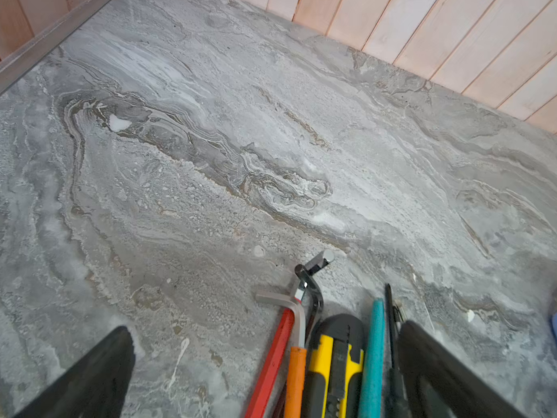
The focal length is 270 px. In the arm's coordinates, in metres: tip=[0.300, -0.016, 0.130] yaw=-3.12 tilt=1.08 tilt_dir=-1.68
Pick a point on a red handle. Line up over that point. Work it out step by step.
Red handle: at (260, 398)
Going straight down, the gripper lands at: (219, 362)
Error right in the image ≈ 0.028 m
Error up in the image ≈ -0.021 m
Image right, in the arm's axes = (cos(yaw), sin(yaw)) = (cos(-3.12), sin(-3.12)) = (-1.000, -0.022)
Image up, in the arm's axes = (-sin(yaw), cos(yaw)) = (0.022, -1.000)
Move = error right × image right + error up × image up = 0.028 × (-1.000, -0.022) + (-0.021) × (0.022, -1.000) = (-0.028, 0.020) m
Goal = tip + move = (0.300, -0.016) + (-0.028, 0.020) = (0.272, 0.004) m
Length of the move = √((-0.028)² + 0.020²) = 0.034 m
Already lined up (within 0.02 m)? 0.034 ≥ 0.02, so no
